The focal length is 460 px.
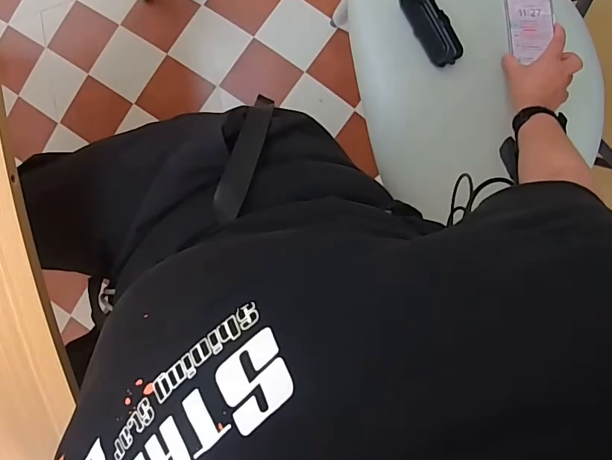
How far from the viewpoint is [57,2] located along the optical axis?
0.892m

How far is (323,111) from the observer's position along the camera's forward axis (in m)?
1.017

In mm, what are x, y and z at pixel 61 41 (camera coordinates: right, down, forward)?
(-571, -469, 932)

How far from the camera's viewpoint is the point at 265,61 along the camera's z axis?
988 mm

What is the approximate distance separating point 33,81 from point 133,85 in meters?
0.269

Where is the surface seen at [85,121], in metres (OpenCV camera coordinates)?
(-0.518, -0.267, 0.988)

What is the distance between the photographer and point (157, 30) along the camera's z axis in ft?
3.112

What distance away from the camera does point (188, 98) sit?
3.285ft

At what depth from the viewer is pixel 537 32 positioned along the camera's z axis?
22.01 inches

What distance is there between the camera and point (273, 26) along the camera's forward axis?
965mm

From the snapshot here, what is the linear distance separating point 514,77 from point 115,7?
0.859m

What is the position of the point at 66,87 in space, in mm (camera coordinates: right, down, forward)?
(-563, -354, 961)

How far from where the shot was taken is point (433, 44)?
56.9 cm

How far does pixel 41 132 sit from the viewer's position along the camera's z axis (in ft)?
3.197

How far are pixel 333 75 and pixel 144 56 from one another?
436 mm
